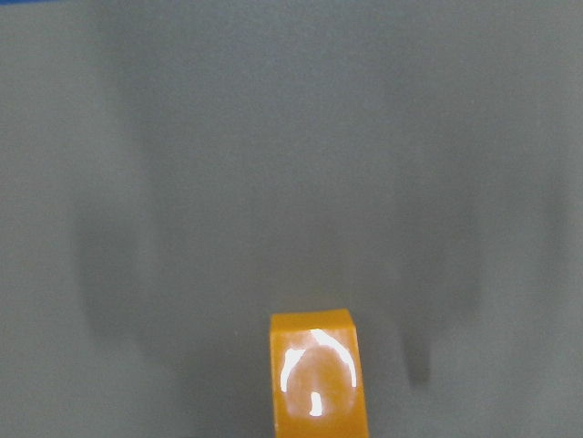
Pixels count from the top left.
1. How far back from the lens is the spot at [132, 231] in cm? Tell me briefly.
16.1 cm or so.
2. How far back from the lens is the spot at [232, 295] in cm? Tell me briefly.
16.5 cm or so.
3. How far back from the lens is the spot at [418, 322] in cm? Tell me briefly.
16.8 cm or so.
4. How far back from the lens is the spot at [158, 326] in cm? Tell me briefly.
16.6 cm or so.
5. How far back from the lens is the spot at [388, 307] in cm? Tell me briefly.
16.7 cm or so.
